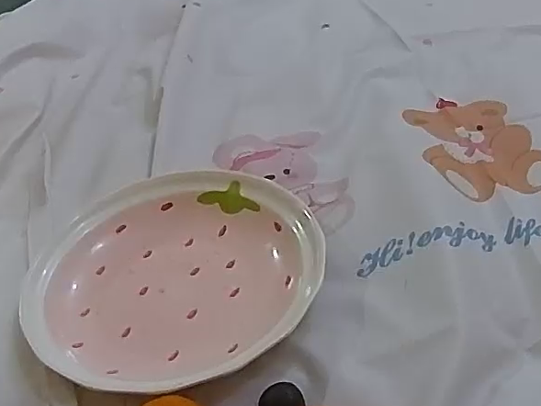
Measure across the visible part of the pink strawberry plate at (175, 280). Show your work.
Physical size ≈ 19.6 cm
Edge pixels: (23, 331), (321, 232)
Size in the image = √((321 - 23)² + (331 - 232)²) = 314 px
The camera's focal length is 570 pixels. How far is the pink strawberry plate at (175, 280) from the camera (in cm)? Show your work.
Distance = focal length · physical size / size in the image = 570 · 19.6 / 314 = 35.6 cm
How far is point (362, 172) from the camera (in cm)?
41.1
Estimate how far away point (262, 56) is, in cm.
58.3
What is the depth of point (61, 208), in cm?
42.6
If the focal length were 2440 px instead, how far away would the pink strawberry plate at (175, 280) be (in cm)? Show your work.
Distance = focal length · physical size / size in the image = 2440 · 19.6 / 314 = 152.3 cm
